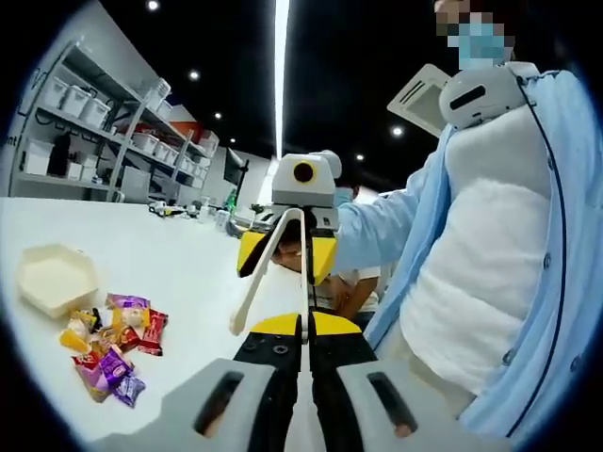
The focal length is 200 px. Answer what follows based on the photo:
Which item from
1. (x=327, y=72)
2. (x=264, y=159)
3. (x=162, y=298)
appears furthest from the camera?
(x=264, y=159)

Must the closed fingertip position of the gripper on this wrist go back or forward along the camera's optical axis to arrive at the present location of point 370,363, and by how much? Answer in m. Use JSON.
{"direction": "back", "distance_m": 0.067}

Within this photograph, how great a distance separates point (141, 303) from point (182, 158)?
381.1 cm

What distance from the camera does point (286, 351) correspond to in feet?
0.222

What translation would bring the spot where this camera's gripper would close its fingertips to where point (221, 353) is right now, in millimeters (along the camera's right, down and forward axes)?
(-125, 145, 116)

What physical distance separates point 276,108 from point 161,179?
2639mm

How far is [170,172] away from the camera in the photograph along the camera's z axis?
3315 mm

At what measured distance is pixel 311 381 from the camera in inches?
9.35

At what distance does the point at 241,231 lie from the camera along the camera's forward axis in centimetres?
132.2

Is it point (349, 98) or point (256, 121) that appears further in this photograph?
point (256, 121)

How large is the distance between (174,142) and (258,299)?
4.156 metres

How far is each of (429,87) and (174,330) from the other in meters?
2.356

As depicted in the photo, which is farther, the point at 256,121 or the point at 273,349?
the point at 256,121

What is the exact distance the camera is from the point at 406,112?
188.5cm

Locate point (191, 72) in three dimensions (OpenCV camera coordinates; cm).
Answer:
(-199.3, -268.1, 229.8)

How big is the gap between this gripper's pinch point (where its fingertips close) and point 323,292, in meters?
0.827

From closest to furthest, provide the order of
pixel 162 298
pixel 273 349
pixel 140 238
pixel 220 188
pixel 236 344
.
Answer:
pixel 273 349
pixel 236 344
pixel 162 298
pixel 140 238
pixel 220 188

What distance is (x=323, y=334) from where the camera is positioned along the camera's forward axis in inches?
3.32

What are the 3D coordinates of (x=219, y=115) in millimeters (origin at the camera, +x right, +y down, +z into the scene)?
(-2125, -2720, 4062)

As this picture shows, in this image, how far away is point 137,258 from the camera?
39.4 cm

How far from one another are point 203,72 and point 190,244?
3436 millimetres

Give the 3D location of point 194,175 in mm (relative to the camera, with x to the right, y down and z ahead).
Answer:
(-2462, -1112, 3868)

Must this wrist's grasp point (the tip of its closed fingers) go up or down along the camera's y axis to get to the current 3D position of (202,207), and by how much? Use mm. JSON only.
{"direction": "up", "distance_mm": 190}

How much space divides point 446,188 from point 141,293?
0.572 meters

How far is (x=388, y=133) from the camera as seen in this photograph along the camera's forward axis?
3077 millimetres

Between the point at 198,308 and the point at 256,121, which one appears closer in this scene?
the point at 198,308

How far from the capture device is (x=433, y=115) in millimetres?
1678
